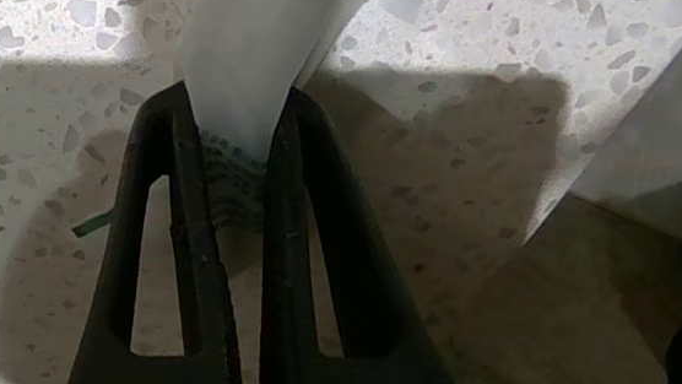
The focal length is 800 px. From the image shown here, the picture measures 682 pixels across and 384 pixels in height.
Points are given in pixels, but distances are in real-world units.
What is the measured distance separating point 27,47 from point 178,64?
0.081 ft

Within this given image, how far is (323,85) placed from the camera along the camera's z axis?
13.5 cm

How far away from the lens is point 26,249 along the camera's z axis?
143 millimetres

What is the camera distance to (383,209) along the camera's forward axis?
0.493 ft

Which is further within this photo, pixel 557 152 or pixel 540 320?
pixel 540 320

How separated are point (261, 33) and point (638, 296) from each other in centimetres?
99.7

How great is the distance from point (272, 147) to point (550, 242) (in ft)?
3.18

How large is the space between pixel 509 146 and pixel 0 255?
94 millimetres

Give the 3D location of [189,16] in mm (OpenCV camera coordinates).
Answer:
(-24, -28, 124)

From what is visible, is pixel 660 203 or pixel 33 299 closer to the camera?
pixel 33 299

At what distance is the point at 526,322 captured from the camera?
85.2cm

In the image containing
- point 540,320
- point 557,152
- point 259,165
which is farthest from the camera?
point 540,320

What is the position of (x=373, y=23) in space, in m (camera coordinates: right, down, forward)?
(0.005, -0.027, 0.130)

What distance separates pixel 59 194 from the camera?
0.454 ft

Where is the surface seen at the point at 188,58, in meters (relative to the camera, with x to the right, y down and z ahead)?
(-0.024, -0.021, 0.125)

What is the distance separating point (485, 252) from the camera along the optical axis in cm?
16.0

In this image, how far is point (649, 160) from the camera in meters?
1.25

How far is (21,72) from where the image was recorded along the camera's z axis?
0.12 metres

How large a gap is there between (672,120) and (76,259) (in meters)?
1.18

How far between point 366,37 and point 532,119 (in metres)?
0.03

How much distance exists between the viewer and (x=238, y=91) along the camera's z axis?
0.395 ft

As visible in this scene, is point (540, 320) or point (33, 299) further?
point (540, 320)

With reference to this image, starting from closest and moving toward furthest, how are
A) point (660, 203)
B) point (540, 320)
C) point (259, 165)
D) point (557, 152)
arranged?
point (259, 165)
point (557, 152)
point (540, 320)
point (660, 203)
